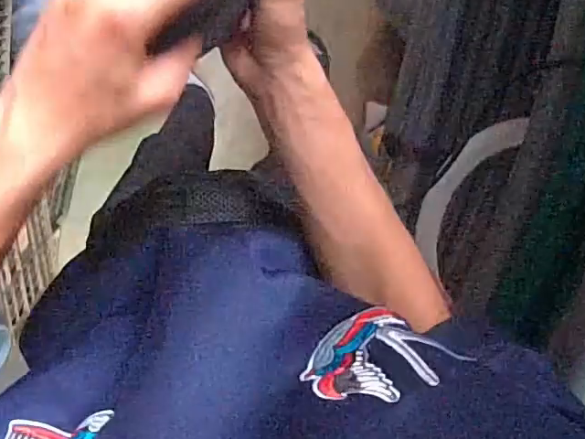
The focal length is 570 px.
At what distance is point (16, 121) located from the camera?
27.6 cm

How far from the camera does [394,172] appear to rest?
1045 mm

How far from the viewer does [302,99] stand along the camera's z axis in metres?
0.394

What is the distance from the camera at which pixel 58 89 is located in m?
0.275

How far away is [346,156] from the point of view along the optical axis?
0.404m

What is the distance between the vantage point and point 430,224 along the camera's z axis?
3.264 feet

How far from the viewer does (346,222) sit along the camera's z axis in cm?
40.3
